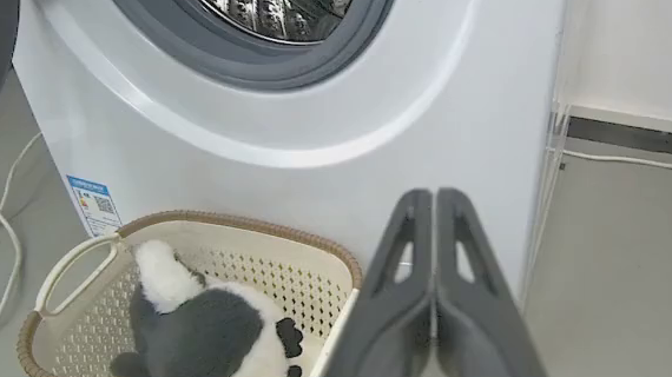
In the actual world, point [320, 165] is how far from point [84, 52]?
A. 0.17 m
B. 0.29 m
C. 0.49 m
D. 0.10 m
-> B. 0.29 m
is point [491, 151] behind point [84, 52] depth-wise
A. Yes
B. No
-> B. No
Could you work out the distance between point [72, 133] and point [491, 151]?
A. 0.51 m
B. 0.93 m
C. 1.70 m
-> A. 0.51 m
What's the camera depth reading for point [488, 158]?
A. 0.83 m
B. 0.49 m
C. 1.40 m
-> B. 0.49 m
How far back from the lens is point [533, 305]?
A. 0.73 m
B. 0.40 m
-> A. 0.73 m
